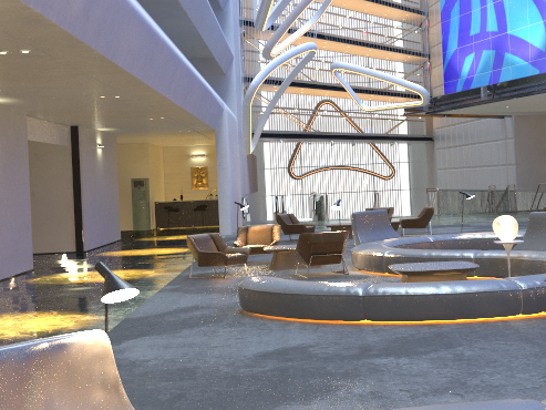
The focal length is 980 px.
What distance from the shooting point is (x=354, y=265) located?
17469 millimetres

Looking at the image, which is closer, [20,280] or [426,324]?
[426,324]

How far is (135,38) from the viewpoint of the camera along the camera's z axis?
14.7 meters

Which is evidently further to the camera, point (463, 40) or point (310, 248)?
point (463, 40)

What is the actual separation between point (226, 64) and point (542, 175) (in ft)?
56.2

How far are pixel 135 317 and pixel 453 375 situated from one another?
5.59 metres

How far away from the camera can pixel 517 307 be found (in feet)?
35.5

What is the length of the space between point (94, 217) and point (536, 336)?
65.6 ft

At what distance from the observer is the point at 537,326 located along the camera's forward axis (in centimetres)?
1031

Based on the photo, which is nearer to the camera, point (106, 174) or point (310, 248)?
point (310, 248)

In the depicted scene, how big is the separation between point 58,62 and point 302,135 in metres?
35.0

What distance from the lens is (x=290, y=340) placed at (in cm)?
1017

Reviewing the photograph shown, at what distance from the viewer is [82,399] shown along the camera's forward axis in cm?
446

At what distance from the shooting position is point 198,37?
110 feet

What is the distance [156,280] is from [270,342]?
770 cm

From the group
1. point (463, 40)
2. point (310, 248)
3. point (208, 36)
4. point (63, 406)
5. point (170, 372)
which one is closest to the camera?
point (63, 406)

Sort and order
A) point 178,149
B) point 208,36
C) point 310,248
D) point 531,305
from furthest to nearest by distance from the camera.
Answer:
point 178,149 > point 208,36 > point 310,248 > point 531,305

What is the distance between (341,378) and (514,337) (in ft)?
7.88

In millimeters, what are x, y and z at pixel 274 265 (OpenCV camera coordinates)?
(24, 1130, 18481)

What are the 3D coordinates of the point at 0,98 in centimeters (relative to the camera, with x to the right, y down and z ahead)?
(-507, -200, 1833)

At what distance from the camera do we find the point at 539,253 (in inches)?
566

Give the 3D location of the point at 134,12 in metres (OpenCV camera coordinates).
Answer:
(-1.97, -2.74, 13.95)

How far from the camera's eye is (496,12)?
36.8 m
